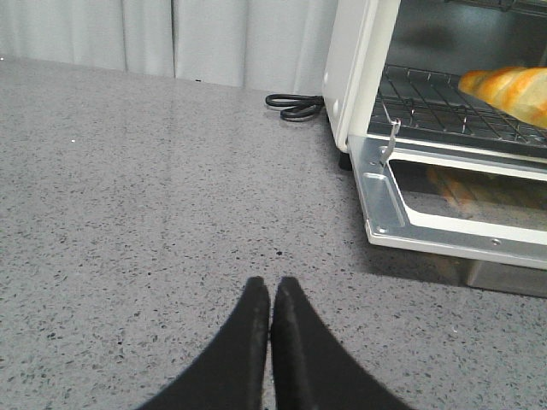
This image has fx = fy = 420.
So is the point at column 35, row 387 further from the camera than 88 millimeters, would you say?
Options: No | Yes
Yes
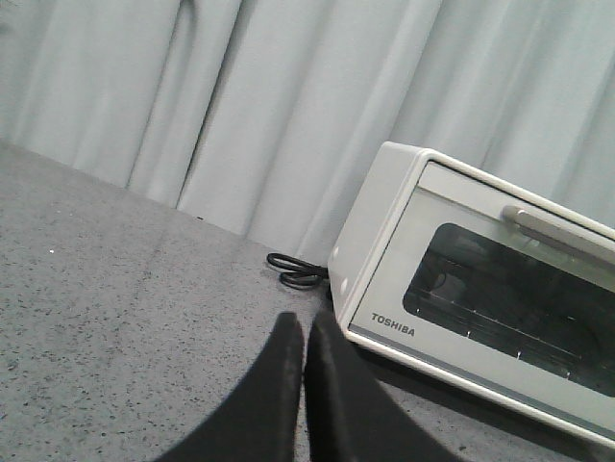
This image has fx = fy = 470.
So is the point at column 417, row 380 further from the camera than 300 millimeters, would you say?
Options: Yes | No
Yes
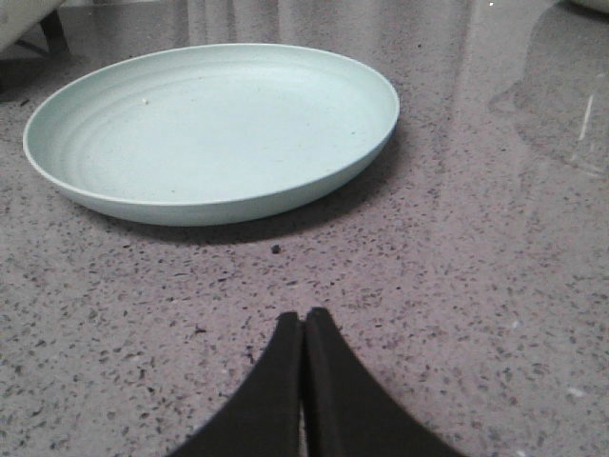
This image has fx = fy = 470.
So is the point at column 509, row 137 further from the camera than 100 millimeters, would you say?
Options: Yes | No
Yes
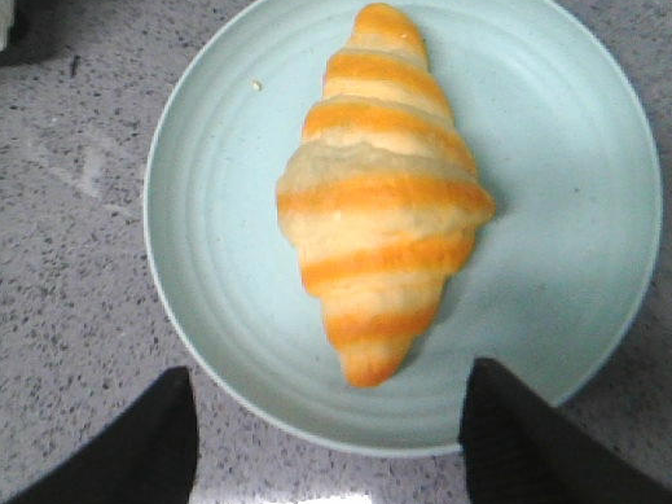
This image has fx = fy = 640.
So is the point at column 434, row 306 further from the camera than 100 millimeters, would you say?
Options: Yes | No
Yes
